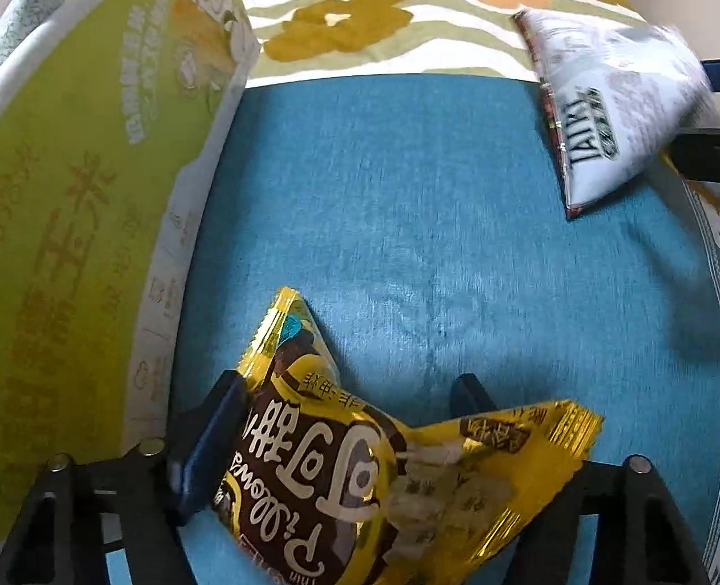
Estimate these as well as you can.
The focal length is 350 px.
Question: How far into the scene is the green snack box at column 64, row 213, counting from the camera?
Answer: 0.069 meters

Question: Using depth, how far is the green snack box at column 64, row 213 from the blue cloth at column 435, row 196?
Answer: 0.140 meters

Question: In this picture, how far from the camera is the blue cloth at column 435, row 196?
Answer: 0.149 meters

Question: From the surface at column 59, row 196, how far is the surface at column 562, row 244?
Answer: 0.180 meters

Question: Judging by depth only, is the surface at column 468, row 117 nearer to the viewer than the surface at column 310, row 420? Reply YES or NO.
Answer: NO

